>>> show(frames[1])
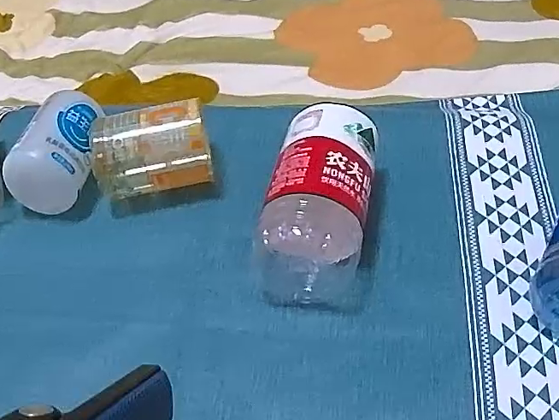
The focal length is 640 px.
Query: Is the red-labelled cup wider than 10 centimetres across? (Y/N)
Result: N
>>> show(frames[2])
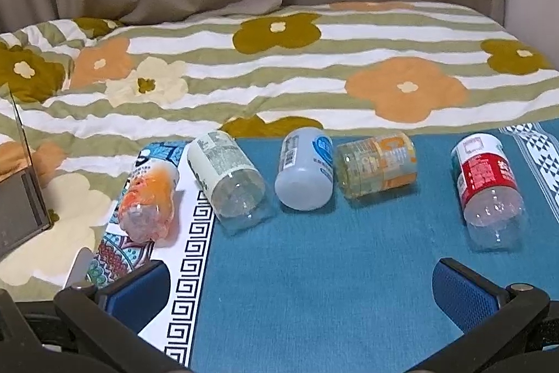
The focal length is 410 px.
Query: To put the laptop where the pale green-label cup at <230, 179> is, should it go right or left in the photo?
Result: Right
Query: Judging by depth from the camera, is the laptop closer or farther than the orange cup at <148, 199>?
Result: Farther
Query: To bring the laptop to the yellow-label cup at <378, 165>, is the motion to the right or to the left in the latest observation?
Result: Right
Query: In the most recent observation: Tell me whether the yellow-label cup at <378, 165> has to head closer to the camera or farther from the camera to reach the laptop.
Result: Farther
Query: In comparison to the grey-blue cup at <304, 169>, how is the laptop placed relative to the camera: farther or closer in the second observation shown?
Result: Farther
